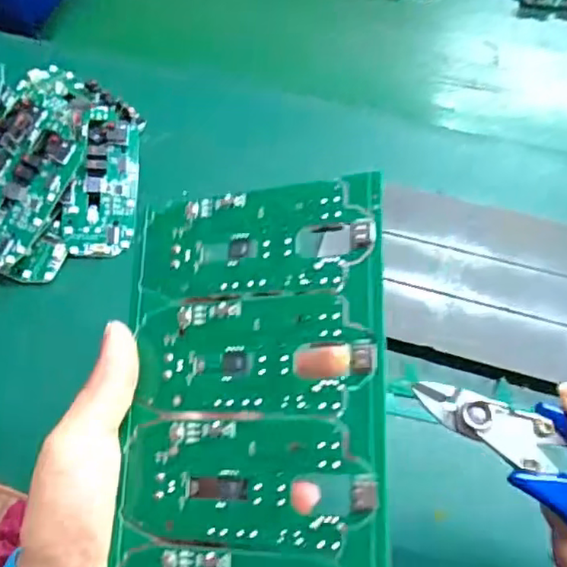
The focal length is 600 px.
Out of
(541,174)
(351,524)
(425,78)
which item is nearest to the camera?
(351,524)

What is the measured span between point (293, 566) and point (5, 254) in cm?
24.7

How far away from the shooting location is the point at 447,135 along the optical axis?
43.4 cm

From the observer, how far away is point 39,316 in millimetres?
355

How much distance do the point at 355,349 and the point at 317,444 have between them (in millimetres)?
37

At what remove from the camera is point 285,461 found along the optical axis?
216mm

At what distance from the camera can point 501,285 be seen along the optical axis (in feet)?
1.146

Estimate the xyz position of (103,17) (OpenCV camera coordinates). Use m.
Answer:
(-0.135, -0.197, 0.463)

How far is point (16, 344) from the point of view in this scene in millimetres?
350

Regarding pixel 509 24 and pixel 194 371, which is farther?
pixel 509 24

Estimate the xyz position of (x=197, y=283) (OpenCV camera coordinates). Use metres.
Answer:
(-0.036, 0.000, 0.252)

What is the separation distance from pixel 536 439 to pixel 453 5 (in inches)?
14.39

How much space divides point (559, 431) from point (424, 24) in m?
0.350

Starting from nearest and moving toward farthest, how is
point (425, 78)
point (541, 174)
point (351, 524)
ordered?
point (351, 524)
point (541, 174)
point (425, 78)

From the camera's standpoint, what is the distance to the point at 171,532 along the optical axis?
0.220 m

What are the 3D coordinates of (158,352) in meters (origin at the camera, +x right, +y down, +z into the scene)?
(-0.052, 0.029, 0.248)

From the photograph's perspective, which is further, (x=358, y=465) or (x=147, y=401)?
(x=147, y=401)

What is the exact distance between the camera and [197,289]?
0.251 m

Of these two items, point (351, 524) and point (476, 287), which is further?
point (476, 287)

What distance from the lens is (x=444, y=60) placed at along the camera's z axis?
45.8 centimetres

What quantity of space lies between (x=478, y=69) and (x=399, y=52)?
56 mm

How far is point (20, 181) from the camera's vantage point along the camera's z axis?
0.356 m

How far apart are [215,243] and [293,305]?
4.6 centimetres
